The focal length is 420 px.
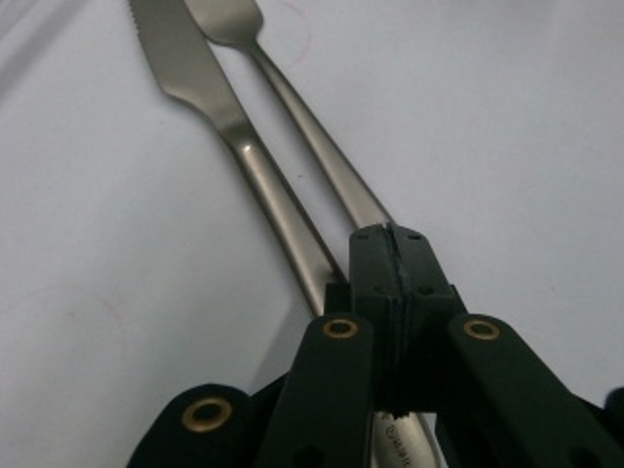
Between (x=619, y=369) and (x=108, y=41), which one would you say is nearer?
(x=619, y=369)

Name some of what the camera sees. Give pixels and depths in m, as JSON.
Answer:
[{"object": "fork", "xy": [307, 127], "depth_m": 0.134}, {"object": "steel knife", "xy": [197, 88], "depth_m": 0.142}]

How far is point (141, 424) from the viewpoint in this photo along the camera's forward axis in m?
0.109

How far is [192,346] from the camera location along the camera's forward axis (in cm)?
11.5

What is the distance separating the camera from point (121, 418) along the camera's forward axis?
0.360 ft

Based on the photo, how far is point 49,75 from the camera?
0.496ft

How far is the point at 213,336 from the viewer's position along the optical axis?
11.6 centimetres

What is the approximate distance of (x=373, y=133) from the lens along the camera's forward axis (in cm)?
13.7

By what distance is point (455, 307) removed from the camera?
76mm

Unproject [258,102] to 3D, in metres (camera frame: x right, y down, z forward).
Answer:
(-0.018, -0.044, 0.143)

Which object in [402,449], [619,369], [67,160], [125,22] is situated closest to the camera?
[402,449]

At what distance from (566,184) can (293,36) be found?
10.7 centimetres

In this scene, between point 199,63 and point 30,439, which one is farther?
point 199,63

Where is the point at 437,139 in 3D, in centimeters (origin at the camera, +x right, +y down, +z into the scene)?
(4.1, -3.1, 13.5)

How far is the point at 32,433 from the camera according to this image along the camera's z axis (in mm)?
110

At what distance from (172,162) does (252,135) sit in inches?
1.05

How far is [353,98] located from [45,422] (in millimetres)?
127
